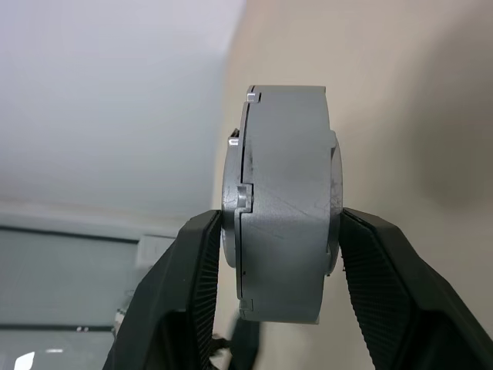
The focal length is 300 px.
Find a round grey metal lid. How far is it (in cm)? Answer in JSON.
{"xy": [283, 177], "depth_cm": 9.1}
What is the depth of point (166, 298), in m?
0.061
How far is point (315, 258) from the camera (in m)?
0.091
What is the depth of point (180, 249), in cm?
7.3
